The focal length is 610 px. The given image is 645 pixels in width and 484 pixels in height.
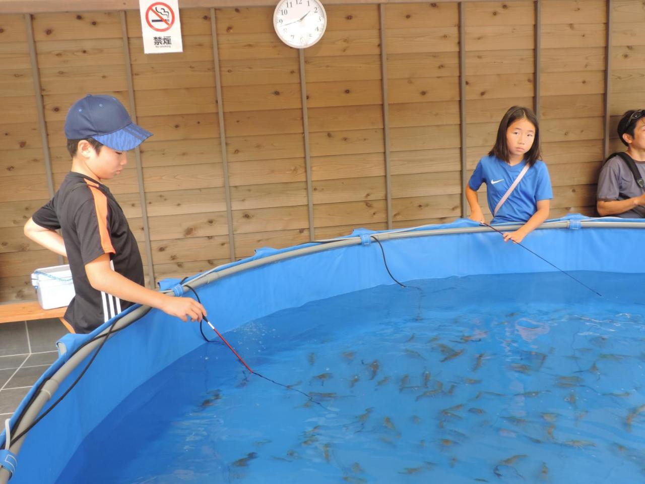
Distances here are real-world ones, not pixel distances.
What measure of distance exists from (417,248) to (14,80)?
3.69 metres

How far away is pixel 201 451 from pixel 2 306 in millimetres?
3203

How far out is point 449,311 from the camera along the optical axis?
11.8 feet

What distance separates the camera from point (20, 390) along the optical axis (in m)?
3.82

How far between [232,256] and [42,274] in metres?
1.84

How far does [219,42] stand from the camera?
539 centimetres

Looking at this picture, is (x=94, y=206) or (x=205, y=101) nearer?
(x=94, y=206)

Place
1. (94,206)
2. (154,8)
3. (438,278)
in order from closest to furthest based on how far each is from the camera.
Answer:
(94,206)
(438,278)
(154,8)

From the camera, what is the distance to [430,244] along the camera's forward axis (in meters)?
4.22

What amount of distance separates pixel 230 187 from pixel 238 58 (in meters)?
1.15

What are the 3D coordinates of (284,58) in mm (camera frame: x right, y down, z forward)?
(-341, -1647, 5500)

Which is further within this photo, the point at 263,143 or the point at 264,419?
the point at 263,143

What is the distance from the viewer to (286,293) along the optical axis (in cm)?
378

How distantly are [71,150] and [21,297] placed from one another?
140 inches

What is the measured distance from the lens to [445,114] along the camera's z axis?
5.86m

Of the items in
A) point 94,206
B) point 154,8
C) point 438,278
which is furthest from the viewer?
point 154,8

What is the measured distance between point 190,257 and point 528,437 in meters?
4.02

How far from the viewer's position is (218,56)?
5.42 metres

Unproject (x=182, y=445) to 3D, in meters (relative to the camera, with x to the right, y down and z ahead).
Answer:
(-0.52, 0.76, 2.29)

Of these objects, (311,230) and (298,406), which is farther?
(311,230)

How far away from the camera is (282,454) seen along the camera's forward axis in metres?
2.20

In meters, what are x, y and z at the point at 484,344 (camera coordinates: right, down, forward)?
(0.82, 0.52, 3.10)

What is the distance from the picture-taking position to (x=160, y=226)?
5.57 m
